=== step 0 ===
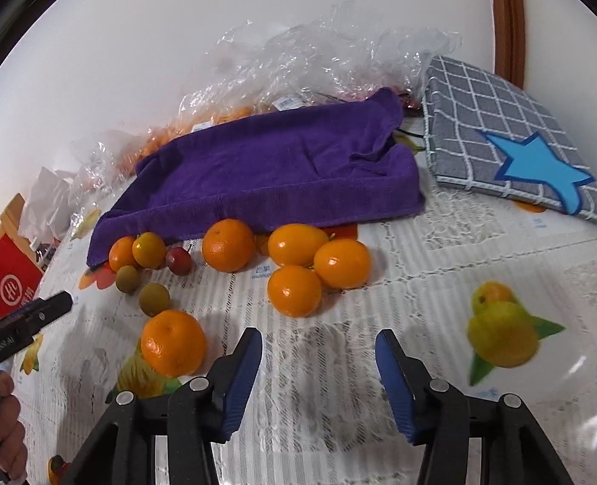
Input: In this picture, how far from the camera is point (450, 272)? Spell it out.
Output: Six inches.
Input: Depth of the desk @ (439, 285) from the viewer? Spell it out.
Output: Six inches.
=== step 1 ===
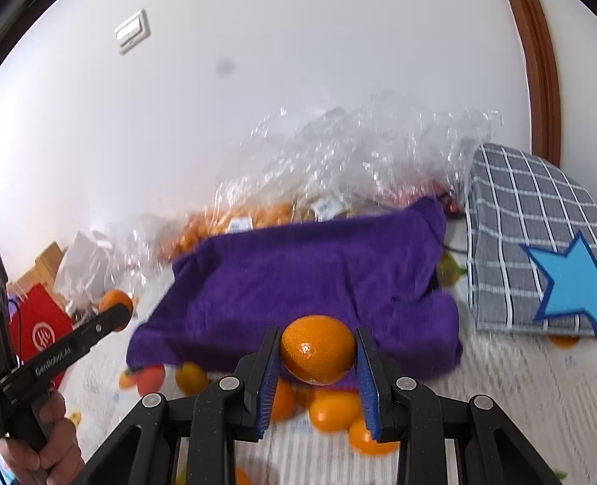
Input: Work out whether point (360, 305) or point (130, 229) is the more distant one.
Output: Point (130, 229).
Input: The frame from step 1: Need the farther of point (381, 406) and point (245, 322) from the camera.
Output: Point (245, 322).
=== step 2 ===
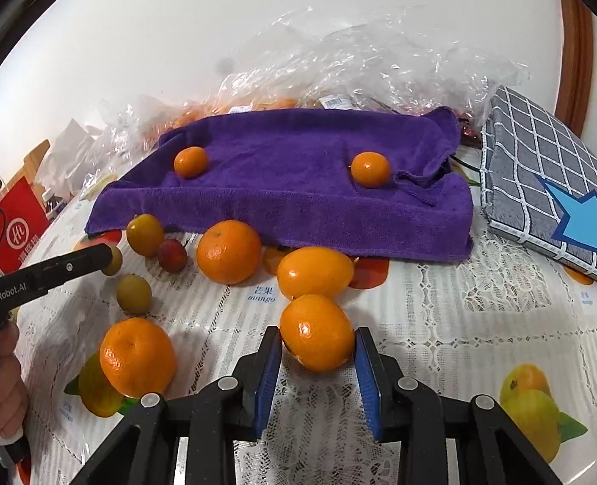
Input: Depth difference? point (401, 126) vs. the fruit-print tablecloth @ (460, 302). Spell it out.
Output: Six inches.
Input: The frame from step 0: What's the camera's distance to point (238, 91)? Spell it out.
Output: Sixteen inches.
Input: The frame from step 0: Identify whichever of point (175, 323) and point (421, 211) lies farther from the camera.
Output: Point (421, 211).
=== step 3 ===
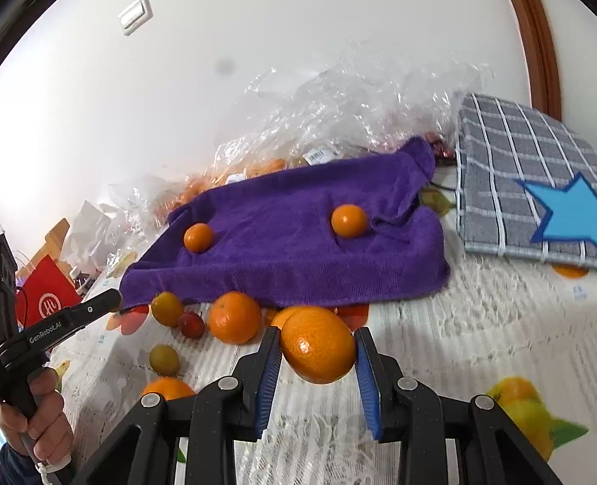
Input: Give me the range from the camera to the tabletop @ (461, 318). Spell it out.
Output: Six inches.
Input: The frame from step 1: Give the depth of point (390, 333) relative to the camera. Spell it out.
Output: Eight inches.
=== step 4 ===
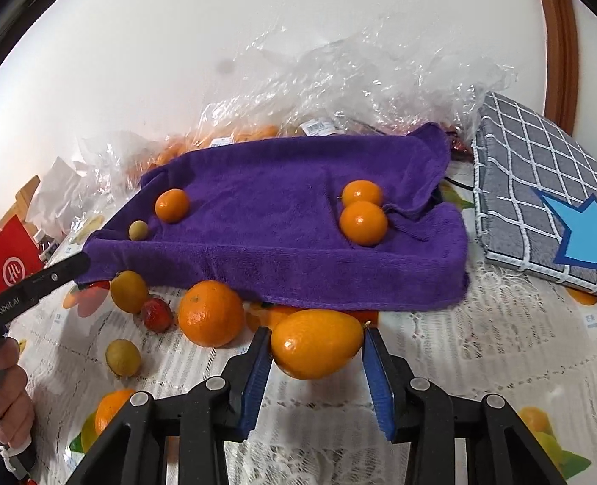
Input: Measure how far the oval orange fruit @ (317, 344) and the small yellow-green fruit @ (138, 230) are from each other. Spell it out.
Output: Nine inches.
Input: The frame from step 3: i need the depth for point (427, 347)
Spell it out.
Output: Five inches.
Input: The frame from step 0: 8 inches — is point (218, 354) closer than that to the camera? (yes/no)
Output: Yes.
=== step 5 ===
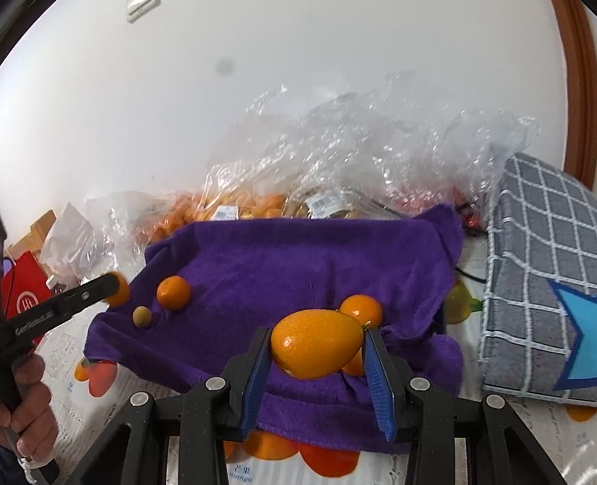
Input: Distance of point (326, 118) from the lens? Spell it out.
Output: Fourteen inches.
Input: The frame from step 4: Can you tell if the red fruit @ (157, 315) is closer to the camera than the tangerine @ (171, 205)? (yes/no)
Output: Yes.
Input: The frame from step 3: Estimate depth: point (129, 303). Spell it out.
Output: Eleven inches.
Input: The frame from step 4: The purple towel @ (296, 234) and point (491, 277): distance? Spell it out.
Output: Six inches.
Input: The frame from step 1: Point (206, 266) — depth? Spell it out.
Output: Fifteen inches.
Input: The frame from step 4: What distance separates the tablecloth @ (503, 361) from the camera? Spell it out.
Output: Four inches.
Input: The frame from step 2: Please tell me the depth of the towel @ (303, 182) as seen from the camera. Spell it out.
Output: Nine inches.
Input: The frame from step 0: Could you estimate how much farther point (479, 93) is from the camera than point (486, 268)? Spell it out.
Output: Five inches.
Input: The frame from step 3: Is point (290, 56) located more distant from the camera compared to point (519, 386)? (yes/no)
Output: Yes.
